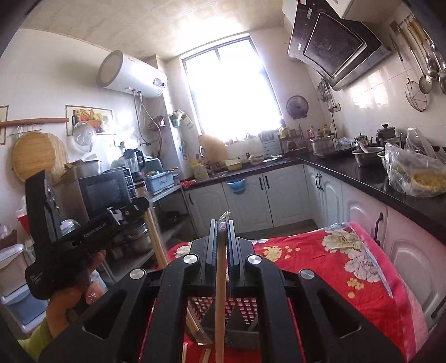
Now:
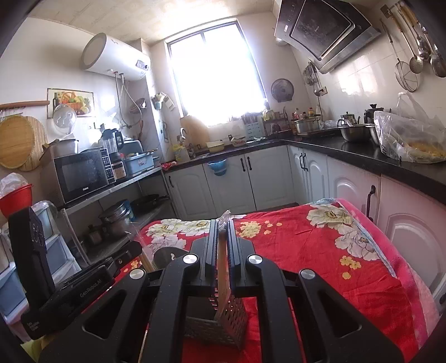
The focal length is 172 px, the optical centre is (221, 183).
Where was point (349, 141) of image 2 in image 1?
[362, 166]
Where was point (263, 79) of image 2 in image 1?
[278, 96]
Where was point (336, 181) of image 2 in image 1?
[349, 204]
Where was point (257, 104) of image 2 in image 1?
[272, 121]
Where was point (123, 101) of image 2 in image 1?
[141, 119]
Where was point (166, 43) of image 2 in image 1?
[181, 60]
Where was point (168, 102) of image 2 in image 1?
[186, 119]
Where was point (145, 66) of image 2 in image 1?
[162, 84]
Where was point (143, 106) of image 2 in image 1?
[161, 124]
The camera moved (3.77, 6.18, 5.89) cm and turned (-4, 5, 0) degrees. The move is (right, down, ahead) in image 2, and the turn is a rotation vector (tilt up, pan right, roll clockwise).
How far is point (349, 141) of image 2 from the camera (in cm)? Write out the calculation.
Same point in image 1: (362, 166)
Lens distortion: too large to triangulate
Depth ≈ 58.2 cm
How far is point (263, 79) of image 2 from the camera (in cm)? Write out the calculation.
Same point in image 1: (278, 96)
Lens distortion: too large to triangulate
Depth ≈ 181.5 cm
